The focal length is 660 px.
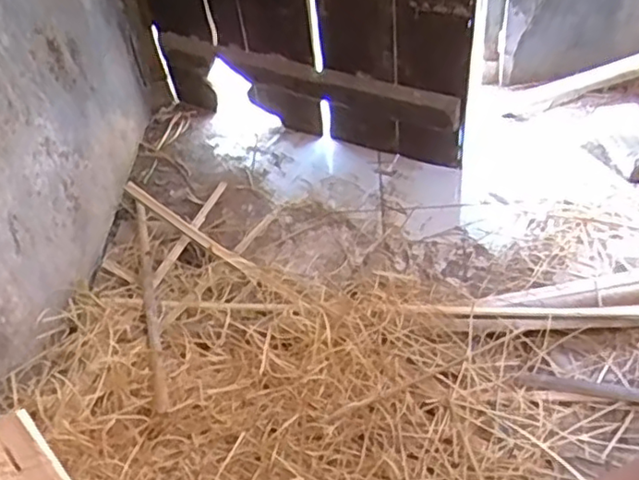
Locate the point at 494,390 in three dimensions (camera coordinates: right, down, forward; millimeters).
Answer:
(277, 238, 1051)

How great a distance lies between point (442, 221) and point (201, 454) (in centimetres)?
69.8

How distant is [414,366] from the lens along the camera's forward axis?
1.061 meters

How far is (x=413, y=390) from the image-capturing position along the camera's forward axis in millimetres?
1028

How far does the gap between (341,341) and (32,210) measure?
0.579 metres

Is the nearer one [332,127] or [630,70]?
[630,70]

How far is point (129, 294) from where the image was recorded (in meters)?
1.198

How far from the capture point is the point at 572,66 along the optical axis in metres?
1.733

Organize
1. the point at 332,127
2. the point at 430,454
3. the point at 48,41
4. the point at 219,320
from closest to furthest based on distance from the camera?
1. the point at 430,454
2. the point at 219,320
3. the point at 48,41
4. the point at 332,127

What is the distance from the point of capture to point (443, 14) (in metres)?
1.289

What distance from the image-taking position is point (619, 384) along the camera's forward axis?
107.3 centimetres

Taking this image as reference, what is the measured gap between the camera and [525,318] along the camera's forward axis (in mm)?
1133

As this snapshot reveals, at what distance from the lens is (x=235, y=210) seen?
1.469 metres

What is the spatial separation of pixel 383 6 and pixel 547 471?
2.944ft

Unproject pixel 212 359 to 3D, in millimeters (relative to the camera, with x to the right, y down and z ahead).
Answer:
(-171, 192, 1064)

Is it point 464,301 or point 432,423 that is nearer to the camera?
point 432,423

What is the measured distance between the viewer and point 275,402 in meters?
1.028

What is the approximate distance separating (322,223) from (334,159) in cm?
23.8

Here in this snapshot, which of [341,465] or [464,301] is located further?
[464,301]

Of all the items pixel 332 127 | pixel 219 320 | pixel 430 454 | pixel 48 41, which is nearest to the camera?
pixel 430 454

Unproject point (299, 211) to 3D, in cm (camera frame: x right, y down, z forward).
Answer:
(-4.3, -6.1, 144.1)

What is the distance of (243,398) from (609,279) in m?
0.696

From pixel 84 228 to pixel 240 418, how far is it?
1.903 ft
